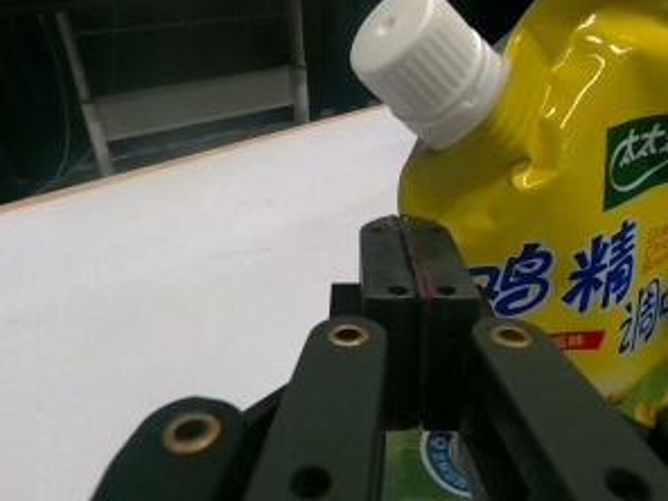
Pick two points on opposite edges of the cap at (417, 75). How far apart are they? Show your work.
Actual span ≈ 2.2 cm
Edges: (388, 106), (466, 24)
Span in the image = sqrt((466 - 388)^2 + (106 - 24)^2) = 113 px
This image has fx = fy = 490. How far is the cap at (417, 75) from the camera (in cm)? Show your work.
Distance from the camera = focal length * actual span / span in the image = 490 * 2.2 / 113 = 9.5 cm
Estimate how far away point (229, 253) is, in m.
0.36
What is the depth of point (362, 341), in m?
0.07
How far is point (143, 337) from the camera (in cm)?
28.7
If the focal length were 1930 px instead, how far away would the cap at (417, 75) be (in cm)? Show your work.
Distance from the camera = focal length * actual span / span in the image = 1930 * 2.2 / 113 = 37.6 cm
